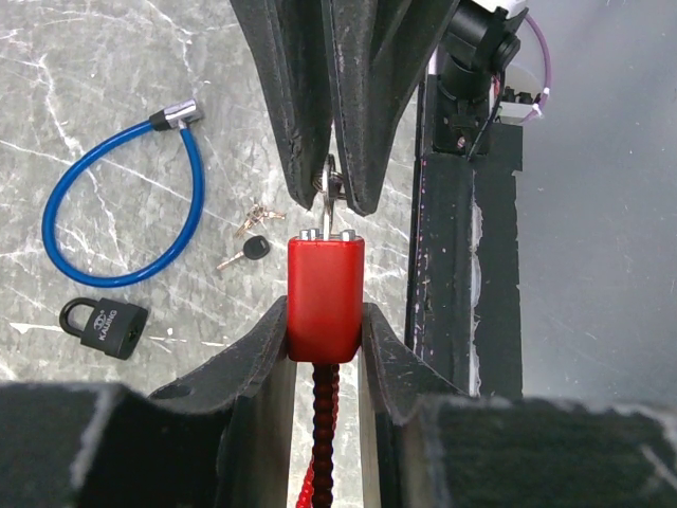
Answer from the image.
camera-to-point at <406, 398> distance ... 2.9 inches
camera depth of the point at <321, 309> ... 4.4 inches
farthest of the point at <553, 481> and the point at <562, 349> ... the point at <562, 349>
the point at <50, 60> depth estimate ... 24.6 inches
